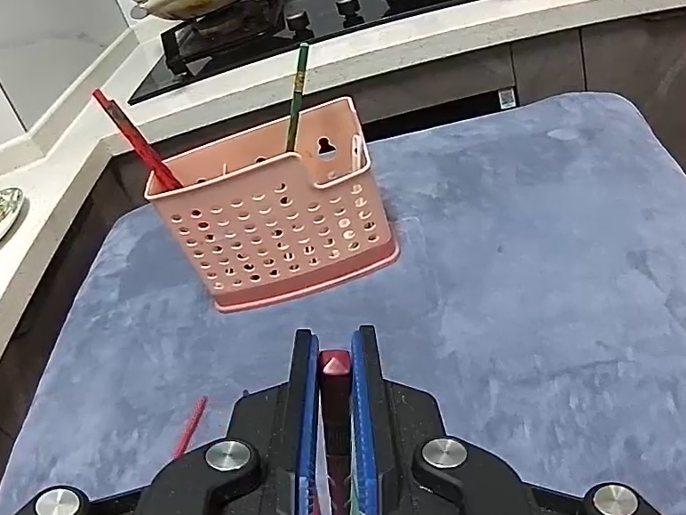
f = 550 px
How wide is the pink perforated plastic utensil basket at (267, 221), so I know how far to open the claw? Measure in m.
I'd estimate 0.178m.
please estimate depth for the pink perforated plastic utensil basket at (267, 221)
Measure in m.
Estimated at 0.461m.
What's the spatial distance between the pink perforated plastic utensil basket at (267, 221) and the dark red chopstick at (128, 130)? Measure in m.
I get 0.151m.
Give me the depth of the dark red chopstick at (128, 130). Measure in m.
I'd estimate 0.464m.
